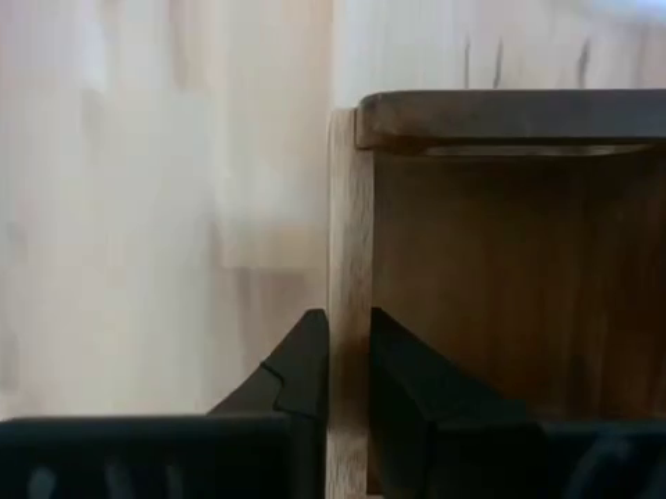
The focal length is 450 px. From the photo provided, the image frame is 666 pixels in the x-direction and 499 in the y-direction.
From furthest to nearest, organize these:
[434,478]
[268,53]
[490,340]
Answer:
[268,53] > [490,340] > [434,478]

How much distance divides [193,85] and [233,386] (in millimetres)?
121

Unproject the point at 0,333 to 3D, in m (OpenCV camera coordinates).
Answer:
(-0.145, 0.037, 0.186)

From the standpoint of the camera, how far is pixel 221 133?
0.170 meters

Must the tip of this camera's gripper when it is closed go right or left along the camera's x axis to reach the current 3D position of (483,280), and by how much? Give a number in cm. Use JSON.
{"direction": "right", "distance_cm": 4.0}

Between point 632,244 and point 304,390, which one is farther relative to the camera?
point 632,244

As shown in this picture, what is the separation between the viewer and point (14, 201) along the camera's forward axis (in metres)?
0.178

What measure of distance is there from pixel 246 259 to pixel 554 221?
0.108m

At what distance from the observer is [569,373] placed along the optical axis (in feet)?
0.432

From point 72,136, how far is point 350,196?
0.142 metres

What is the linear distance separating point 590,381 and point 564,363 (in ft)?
0.033

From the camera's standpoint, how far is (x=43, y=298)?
183 millimetres

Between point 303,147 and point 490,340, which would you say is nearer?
point 490,340

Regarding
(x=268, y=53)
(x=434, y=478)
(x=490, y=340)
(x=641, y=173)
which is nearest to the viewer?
(x=434, y=478)

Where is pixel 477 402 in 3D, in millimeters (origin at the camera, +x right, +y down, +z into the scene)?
(20, 21, 63)

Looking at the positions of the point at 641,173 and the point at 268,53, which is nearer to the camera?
the point at 641,173

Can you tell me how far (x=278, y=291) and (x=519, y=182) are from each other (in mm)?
95

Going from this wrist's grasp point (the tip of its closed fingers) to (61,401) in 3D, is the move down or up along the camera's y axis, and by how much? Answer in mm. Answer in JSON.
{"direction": "down", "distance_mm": 46}

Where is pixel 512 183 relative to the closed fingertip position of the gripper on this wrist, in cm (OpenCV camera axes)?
(4.8, -3.9, 2.4)

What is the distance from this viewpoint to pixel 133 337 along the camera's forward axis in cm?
18.3

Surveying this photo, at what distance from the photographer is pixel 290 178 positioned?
0.561 ft

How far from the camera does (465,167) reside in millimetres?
133

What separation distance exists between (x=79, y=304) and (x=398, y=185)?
5.57 inches

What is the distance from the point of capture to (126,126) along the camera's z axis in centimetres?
17.2

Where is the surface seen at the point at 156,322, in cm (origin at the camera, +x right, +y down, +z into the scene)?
(-7.3, 3.0, 18.2)

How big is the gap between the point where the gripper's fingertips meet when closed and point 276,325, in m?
0.075

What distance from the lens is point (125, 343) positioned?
0.183 metres
